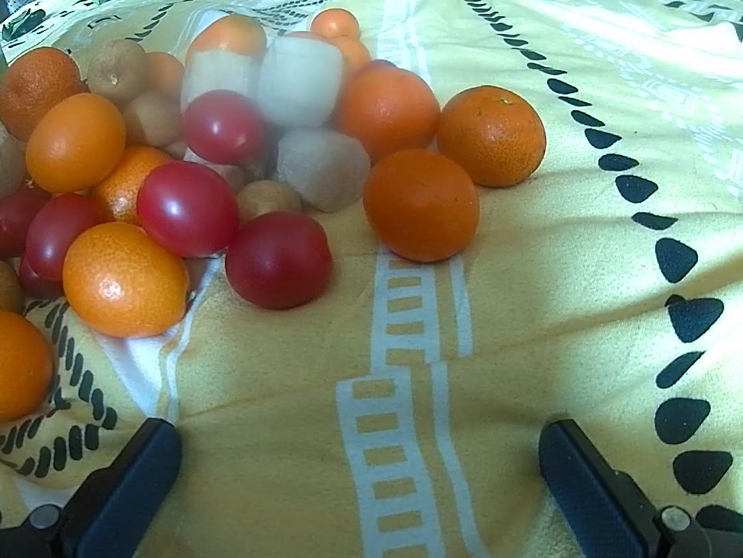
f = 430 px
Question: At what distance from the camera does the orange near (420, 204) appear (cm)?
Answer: About 11.1 centimeters from the camera.

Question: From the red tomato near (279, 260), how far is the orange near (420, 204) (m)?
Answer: Somewhere around 0.040 meters.

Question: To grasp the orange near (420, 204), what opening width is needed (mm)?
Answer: Just about 33 millimeters.

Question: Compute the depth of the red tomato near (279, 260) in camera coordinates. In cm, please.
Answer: It's about 11.0 centimeters away.

